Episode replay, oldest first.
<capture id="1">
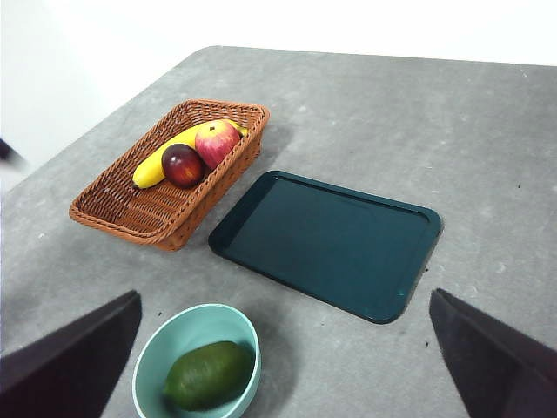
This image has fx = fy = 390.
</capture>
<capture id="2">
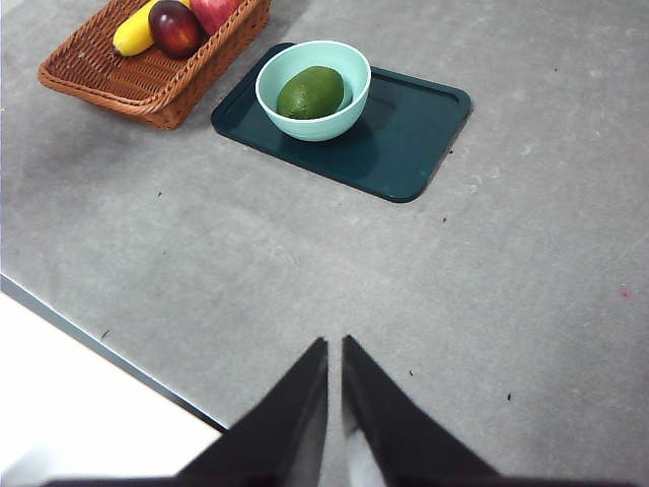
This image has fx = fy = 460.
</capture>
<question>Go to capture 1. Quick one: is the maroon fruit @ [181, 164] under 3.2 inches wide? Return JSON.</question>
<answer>{"result": true}</answer>
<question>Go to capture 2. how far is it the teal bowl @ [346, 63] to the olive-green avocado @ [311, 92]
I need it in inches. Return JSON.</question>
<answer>{"result_in": 2.6}</answer>
